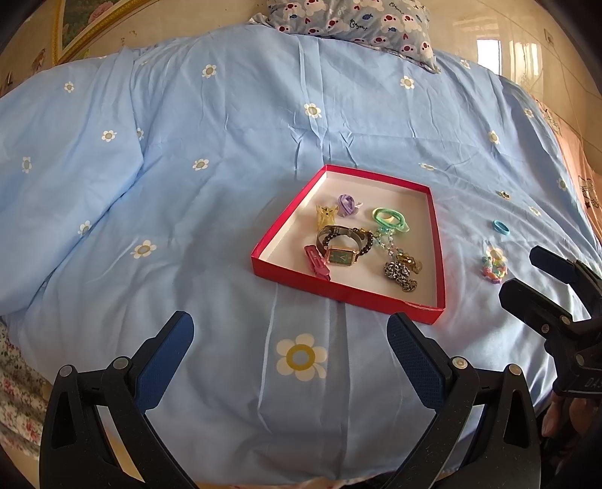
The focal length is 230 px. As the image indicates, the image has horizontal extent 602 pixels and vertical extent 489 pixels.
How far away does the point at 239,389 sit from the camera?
178 mm

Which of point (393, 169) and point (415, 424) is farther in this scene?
point (393, 169)

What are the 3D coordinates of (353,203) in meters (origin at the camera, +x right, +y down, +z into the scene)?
(0.099, -0.069, 0.352)

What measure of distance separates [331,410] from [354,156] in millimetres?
528

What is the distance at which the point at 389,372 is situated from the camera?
0.546 feet

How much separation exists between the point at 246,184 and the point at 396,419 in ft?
1.540

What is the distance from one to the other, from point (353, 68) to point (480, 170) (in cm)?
46.0

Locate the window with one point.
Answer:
(488, 49)

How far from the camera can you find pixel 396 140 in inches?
20.99

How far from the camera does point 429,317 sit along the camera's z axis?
0.191 metres

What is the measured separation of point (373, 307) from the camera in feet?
0.708

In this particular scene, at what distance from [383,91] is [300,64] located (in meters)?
0.245

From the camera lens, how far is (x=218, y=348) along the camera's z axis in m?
0.207

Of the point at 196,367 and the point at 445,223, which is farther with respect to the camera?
the point at 445,223

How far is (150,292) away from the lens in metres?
0.273

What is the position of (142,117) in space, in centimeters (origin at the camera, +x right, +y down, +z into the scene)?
(-48.7, -42.7, 56.1)

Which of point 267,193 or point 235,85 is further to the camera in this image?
point 235,85

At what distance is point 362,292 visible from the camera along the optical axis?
0.209 metres
